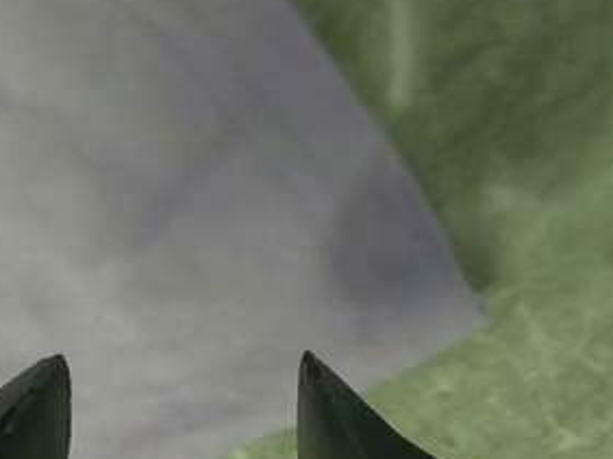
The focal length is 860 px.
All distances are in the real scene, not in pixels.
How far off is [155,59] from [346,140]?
35 mm

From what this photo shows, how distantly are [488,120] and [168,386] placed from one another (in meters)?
0.09

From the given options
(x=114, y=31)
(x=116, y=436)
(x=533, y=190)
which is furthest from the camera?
(x=116, y=436)

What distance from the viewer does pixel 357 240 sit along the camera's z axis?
0.16 metres

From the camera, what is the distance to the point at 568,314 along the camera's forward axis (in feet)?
0.57

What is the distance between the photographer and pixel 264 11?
13.7cm

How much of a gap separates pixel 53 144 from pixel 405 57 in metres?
0.06

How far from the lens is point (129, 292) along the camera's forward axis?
0.546 feet

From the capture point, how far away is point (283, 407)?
0.605 feet

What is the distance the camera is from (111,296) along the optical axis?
0.17 metres

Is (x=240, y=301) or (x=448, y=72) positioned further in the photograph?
(x=240, y=301)

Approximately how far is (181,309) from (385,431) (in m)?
0.07

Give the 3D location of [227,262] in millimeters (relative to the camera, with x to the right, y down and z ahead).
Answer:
(-15, 6, 163)

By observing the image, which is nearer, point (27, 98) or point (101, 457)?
point (27, 98)

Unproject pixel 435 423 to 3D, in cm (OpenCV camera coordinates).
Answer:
(2.8, 4.3, 19.0)

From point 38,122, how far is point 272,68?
0.04 metres

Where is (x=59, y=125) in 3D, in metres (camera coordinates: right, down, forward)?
(-0.043, -0.018, 0.146)

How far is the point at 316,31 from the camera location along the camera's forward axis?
140 mm

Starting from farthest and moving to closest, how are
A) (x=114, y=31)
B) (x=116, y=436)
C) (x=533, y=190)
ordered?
(x=116, y=436)
(x=533, y=190)
(x=114, y=31)

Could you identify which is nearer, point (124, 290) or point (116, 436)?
point (124, 290)

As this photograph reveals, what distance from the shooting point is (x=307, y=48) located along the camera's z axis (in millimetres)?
141

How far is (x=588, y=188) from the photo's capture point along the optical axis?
0.519ft

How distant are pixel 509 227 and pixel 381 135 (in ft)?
0.10
